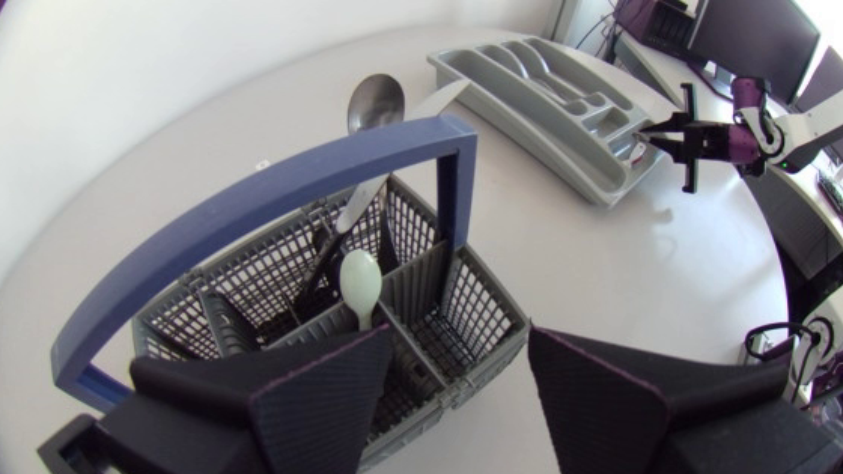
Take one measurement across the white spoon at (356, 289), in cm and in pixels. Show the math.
Physical size ≈ 2.2 cm
Edges: (340, 289), (381, 289)
Size in the image = 381 - 340 = 41 px
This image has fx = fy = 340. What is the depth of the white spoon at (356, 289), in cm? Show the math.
Depth = focal length × physical size / size in the image = 340 × 2.2 / 41 = 18.2 cm
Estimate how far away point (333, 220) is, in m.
0.224
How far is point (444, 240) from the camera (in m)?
0.207
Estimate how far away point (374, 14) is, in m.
0.613
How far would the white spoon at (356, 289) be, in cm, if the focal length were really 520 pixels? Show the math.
Depth = focal length × physical size / size in the image = 520 × 2.2 / 41 = 27.9 cm
